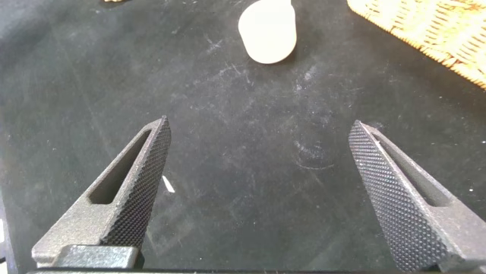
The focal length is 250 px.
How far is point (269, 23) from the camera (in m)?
0.235
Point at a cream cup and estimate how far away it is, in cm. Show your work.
Location: (267, 30)
Edge pixels: (239, 31), (296, 31)
Size in pixels = 296 − 239 = 57 px
Physical size ≈ 5.7 cm
Depth = focal length × physical size / size in pixels = 250 × 5.7 / 57 = 25.0 cm
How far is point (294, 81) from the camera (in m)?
0.252
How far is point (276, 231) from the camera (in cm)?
21.0
